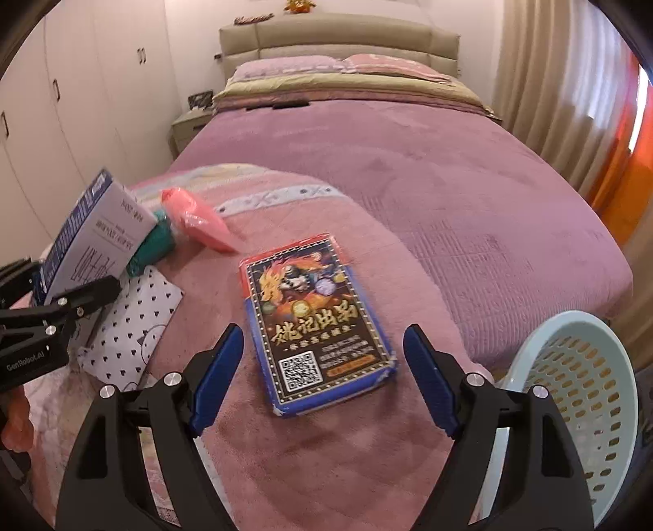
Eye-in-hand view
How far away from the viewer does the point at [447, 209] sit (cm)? 51.2cm
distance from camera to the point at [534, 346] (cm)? 13.8cm
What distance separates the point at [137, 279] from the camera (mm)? 145mm
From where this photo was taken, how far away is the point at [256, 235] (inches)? 6.9in
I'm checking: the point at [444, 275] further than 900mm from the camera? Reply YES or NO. NO
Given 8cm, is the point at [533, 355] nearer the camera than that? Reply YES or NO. NO
